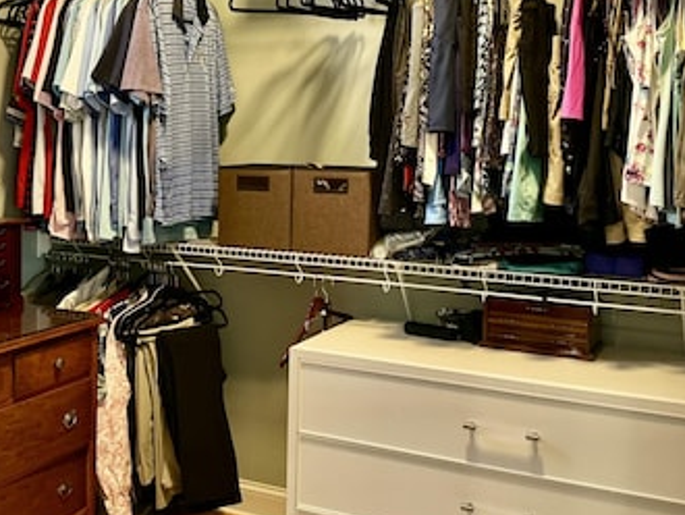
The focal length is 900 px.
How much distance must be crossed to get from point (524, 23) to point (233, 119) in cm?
121

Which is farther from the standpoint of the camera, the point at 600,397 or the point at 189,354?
the point at 189,354

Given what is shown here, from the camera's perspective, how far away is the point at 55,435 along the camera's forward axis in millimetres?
2586

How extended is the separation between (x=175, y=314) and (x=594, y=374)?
1.36 metres

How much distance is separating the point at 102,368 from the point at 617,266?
1.57 meters

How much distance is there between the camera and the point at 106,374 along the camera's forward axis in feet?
9.29

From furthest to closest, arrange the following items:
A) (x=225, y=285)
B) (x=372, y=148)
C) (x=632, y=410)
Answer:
(x=225, y=285) > (x=372, y=148) > (x=632, y=410)

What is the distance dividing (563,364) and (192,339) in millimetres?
1188

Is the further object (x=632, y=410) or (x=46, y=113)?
(x=46, y=113)

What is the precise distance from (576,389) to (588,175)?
21.1 inches

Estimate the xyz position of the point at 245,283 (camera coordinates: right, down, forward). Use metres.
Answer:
(-0.36, 0.09, 3.28)

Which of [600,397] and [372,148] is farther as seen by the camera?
[372,148]

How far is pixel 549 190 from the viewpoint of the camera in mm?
2410

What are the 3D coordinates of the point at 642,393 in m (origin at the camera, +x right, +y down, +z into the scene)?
(0.71, 0.32, 2.27)

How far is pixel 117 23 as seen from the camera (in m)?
2.70

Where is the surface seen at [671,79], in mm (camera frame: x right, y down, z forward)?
(781, -429, 2234)

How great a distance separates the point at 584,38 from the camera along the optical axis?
2340 mm

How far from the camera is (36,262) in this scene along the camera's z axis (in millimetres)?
3287

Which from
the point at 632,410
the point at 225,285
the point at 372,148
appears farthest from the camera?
the point at 225,285

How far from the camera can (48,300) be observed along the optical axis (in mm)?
3137

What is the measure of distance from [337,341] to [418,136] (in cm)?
64

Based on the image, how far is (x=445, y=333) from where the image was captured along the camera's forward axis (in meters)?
2.70

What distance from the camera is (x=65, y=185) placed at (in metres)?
2.87
